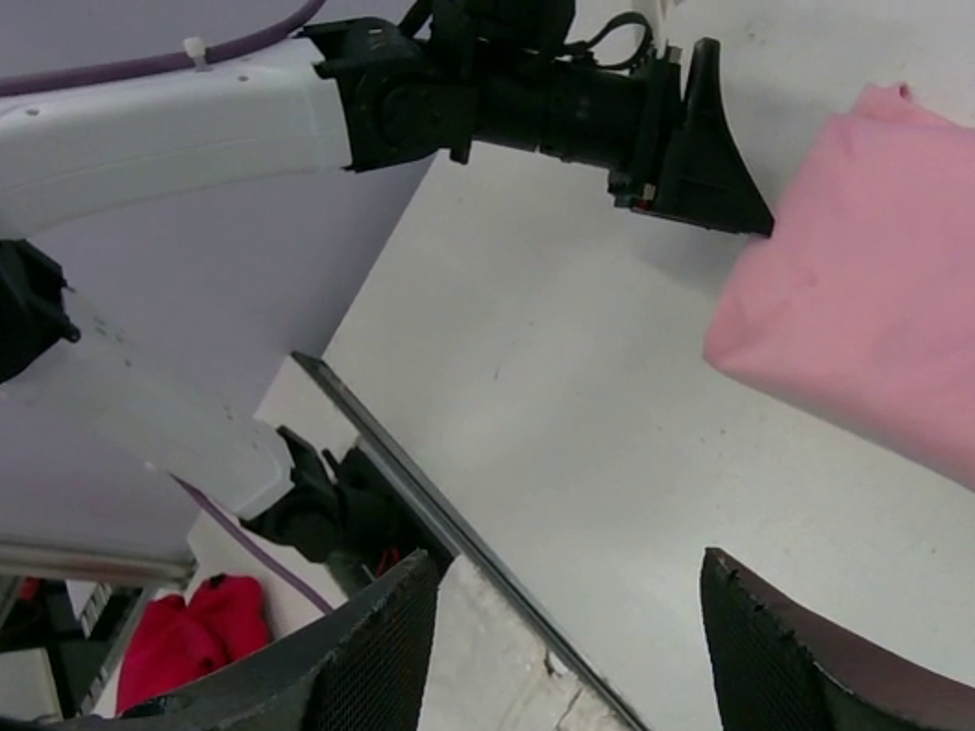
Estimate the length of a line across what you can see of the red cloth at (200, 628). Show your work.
Physical span ≈ 16.3 cm
Edge pixels: (122, 664), (261, 602)
Span in pixels = √((261 - 122)² + (664 - 602)²) = 152 px
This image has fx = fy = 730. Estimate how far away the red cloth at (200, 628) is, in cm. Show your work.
Distance from the camera = focal length · physical span / span in pixels = 730 · 16.3 / 152 = 78.3 cm
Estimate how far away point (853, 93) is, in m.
0.501
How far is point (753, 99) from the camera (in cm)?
55.2
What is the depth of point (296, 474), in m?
0.555
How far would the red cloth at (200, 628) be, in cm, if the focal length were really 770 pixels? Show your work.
Distance from the camera = focal length · physical span / span in pixels = 770 · 16.3 / 152 = 82.6 cm
